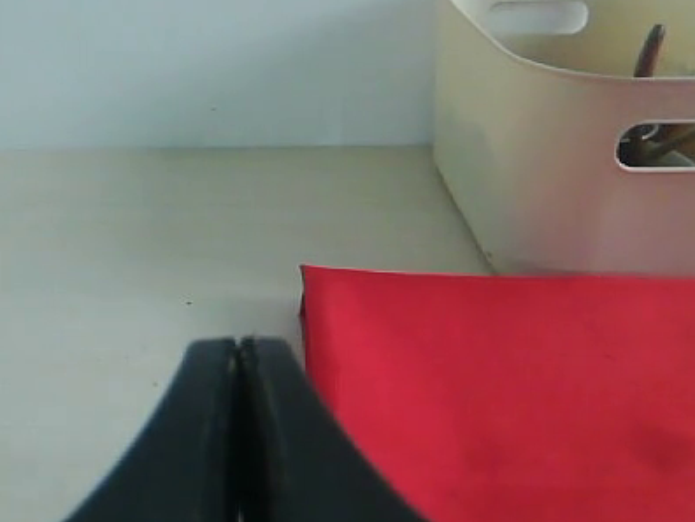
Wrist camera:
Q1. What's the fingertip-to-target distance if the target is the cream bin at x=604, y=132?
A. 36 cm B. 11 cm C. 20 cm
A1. A. 36 cm

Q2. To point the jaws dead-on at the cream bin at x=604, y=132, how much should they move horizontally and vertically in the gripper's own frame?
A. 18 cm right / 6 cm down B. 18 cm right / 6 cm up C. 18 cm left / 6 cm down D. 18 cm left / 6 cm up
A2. A. 18 cm right / 6 cm down

